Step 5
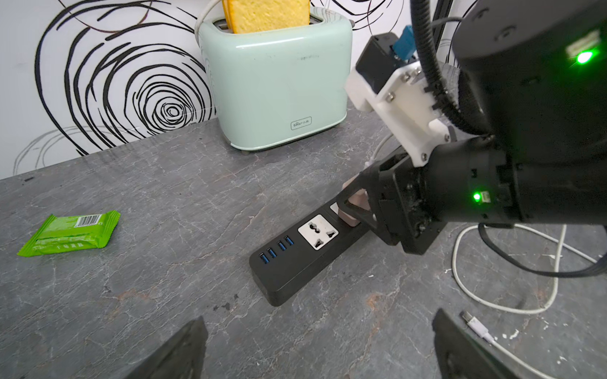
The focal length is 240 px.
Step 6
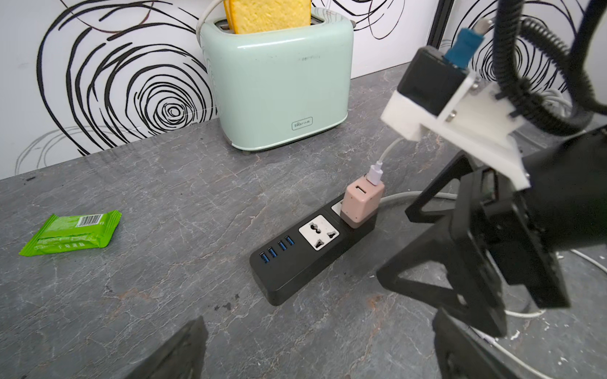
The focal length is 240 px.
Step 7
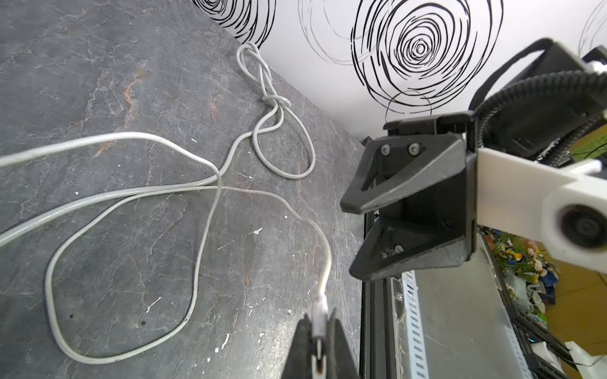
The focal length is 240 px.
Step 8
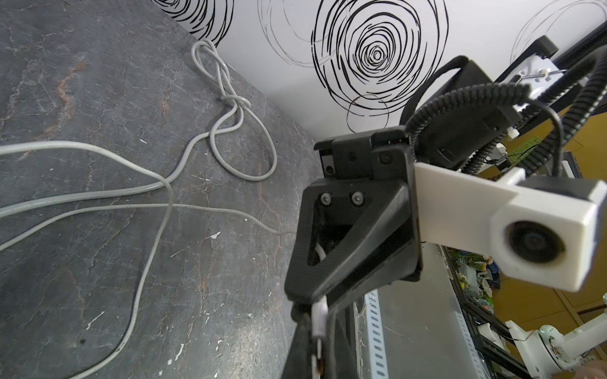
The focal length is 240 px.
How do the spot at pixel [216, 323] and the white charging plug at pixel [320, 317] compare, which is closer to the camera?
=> The white charging plug at pixel [320, 317].
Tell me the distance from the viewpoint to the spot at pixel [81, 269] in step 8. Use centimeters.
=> 22.7 centimeters.
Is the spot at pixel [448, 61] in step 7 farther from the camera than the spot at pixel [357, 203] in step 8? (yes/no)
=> Yes.
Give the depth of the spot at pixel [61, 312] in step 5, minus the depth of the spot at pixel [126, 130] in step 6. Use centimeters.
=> -21.4 centimeters.
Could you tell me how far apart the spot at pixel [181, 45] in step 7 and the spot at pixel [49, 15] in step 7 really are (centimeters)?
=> 16.3 centimeters.
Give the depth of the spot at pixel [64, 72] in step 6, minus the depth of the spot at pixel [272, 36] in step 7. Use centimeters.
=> -22.9 centimeters.
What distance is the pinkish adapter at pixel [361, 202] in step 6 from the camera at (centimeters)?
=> 24.4 centimeters.
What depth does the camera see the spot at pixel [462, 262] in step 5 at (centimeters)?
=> 27.5 centimeters.
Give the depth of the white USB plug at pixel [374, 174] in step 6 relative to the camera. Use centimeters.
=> 24.9 centimeters.
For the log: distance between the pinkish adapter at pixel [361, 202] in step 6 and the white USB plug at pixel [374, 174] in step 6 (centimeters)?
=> 3.1 centimeters.
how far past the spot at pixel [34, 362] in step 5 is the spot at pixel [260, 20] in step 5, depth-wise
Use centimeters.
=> 9.4 centimeters.
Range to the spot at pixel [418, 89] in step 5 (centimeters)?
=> 17.3 centimeters.
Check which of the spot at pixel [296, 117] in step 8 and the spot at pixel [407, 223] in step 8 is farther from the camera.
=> The spot at pixel [296, 117] in step 8.
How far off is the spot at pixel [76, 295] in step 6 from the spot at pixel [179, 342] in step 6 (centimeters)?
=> 27.5 centimeters.
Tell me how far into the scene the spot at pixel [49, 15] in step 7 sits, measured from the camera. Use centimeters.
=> 33.5 centimeters.
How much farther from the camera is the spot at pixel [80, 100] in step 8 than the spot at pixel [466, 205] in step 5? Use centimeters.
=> 15.8 centimeters.
